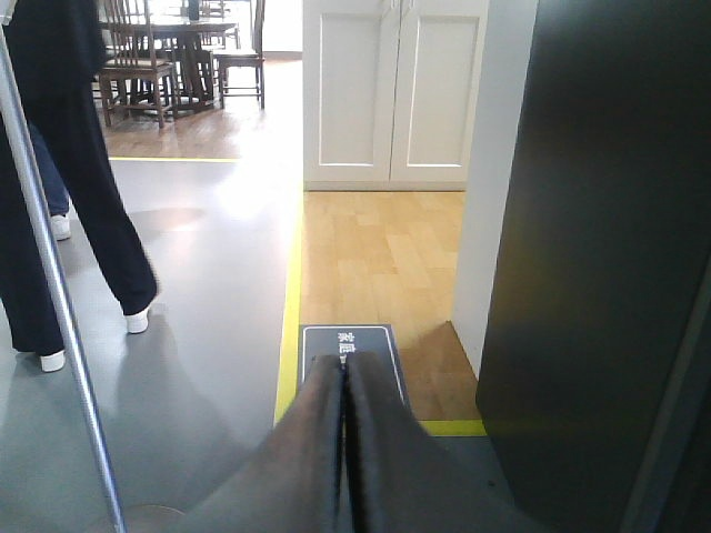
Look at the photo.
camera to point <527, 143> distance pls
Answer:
The depth is 114.7cm.
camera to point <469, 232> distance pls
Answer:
The depth is 169.4cm.
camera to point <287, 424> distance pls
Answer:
The depth is 8.8cm.
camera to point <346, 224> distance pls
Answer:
The depth is 269.2cm.
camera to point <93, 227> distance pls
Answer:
The depth is 150.5cm.
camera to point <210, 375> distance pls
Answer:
The depth is 156.7cm.
